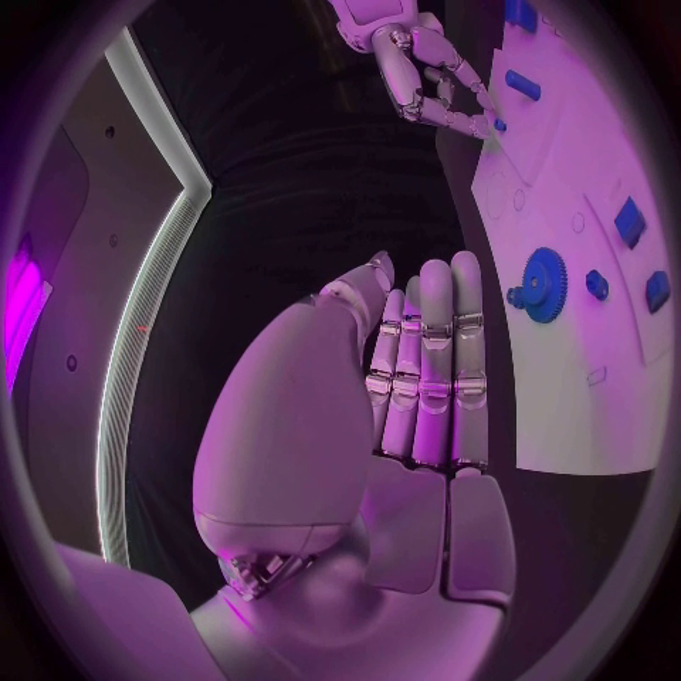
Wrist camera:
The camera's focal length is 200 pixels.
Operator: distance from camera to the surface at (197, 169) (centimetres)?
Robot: Looks like 109.2 cm.
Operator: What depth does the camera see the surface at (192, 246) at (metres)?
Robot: 1.037 m or so.
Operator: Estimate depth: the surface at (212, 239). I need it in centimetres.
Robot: That's 96.3 cm.
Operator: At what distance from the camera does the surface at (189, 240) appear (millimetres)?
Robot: Approximately 1083 mm.
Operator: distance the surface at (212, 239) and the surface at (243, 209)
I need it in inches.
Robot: Looks like 10.1 in.
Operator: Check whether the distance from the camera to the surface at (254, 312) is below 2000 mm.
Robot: yes
